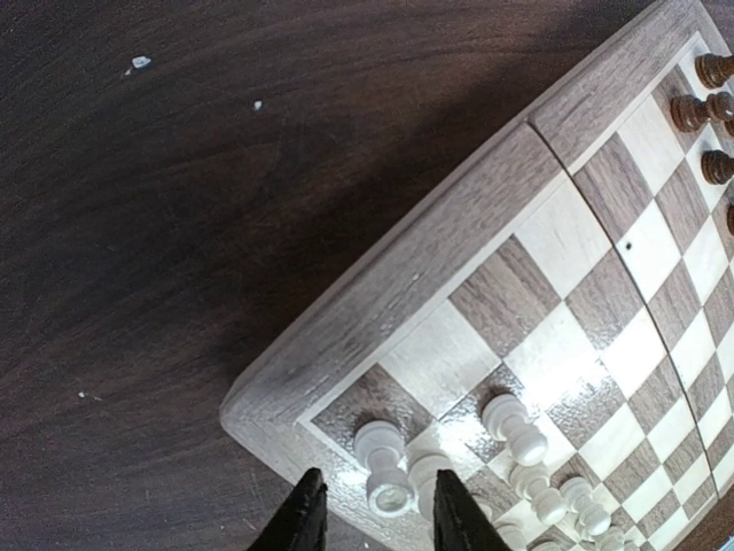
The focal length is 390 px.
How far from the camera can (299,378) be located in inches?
4.62

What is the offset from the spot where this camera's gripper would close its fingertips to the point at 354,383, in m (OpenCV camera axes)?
(-0.008, -0.022, 0.027)

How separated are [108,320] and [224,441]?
0.227 feet

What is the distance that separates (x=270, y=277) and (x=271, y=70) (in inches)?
2.99

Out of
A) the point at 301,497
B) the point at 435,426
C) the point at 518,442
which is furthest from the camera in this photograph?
the point at 435,426

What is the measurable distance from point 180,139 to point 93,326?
0.084 metres

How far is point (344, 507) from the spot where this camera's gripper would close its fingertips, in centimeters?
4.8

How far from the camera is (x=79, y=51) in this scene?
4.24 inches

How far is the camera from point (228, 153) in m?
0.126

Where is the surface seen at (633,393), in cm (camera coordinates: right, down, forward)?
(10.9, 4.5, 13.5)

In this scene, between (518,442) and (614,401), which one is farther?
(614,401)

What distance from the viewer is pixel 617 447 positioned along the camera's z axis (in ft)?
0.459

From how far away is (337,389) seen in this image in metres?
0.119

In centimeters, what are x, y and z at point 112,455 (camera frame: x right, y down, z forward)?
(-12.4, 7.8, 14.0)

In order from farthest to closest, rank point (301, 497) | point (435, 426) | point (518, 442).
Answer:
point (435, 426)
point (518, 442)
point (301, 497)

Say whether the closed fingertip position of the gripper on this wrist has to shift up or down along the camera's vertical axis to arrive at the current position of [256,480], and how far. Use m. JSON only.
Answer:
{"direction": "down", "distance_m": 0.031}

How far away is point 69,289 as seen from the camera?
126 mm

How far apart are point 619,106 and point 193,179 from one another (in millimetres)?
159

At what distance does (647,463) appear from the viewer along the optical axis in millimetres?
146

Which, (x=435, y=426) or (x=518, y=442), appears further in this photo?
(x=435, y=426)

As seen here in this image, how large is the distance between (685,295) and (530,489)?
0.105 metres

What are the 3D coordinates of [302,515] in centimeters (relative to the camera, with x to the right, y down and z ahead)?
(-1.6, 4.7, 7.0)

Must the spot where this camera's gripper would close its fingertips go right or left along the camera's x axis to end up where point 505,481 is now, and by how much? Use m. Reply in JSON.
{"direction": "right", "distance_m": 0.050}

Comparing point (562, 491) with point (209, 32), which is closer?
point (209, 32)

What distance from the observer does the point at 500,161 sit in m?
0.112

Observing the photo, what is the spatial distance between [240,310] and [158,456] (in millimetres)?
82

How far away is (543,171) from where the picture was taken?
0.373ft
